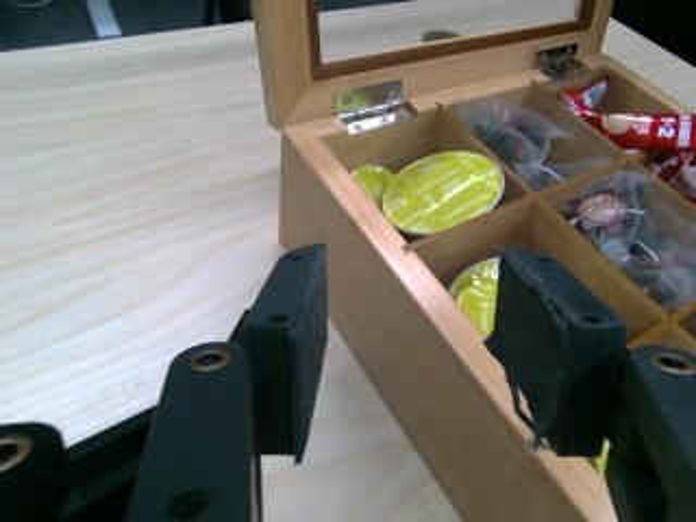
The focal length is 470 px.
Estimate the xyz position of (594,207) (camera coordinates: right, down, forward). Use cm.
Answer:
(10.9, -2.4, 20.3)

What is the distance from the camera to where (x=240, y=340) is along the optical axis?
0.08 m

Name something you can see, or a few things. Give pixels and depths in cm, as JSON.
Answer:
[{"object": "yellow capsule", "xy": [442, 190], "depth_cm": 20.1}]

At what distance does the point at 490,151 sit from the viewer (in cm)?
21.2

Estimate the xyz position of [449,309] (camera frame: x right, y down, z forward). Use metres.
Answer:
(0.033, 0.016, 0.153)

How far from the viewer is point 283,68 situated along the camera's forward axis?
0.631 feet

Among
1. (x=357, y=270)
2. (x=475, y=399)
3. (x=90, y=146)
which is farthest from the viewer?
(x=90, y=146)

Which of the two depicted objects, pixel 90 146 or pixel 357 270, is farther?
pixel 90 146

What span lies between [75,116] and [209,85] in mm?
90

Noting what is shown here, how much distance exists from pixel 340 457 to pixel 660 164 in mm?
207

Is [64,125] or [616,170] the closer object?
[616,170]

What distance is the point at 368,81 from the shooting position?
0.706 feet

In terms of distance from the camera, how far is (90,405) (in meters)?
0.20

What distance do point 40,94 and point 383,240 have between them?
27.7 cm

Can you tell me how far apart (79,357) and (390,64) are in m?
0.19

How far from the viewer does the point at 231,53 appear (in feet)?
1.23

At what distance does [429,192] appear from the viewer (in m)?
0.20

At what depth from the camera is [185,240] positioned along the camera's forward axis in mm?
253
